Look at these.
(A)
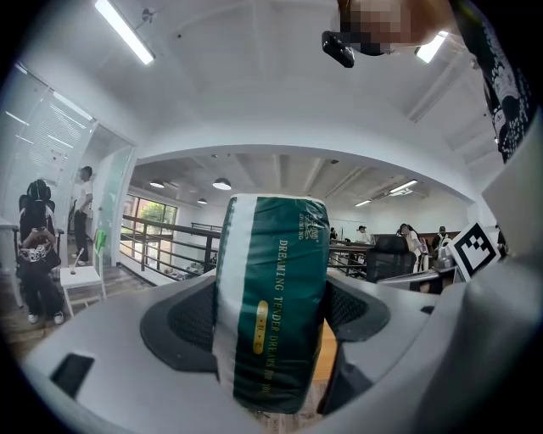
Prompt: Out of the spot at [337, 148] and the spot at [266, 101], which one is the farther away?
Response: the spot at [266, 101]

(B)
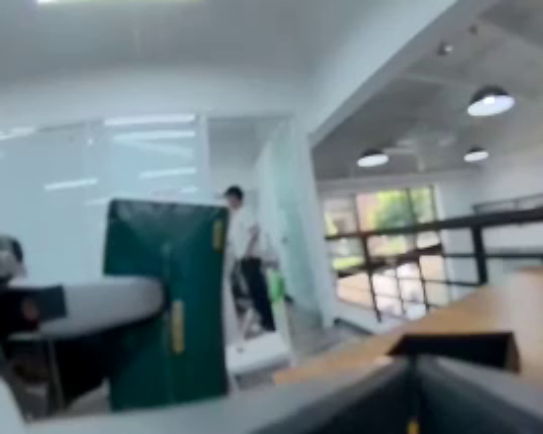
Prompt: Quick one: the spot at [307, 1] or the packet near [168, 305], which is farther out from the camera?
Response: the spot at [307, 1]

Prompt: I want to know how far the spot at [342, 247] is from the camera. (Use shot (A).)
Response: ~4.3 feet

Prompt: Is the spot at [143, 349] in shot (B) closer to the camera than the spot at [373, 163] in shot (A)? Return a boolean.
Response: true

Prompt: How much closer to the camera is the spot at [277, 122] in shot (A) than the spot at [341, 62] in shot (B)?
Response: 3.3 feet

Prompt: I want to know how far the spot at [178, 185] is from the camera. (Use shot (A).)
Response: ~15.9 feet

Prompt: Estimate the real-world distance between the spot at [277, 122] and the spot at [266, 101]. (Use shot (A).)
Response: ~1.9 feet

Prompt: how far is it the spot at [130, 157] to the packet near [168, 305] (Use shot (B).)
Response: ~10.8 feet

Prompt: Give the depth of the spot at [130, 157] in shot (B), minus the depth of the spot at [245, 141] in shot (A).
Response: 5.4 feet

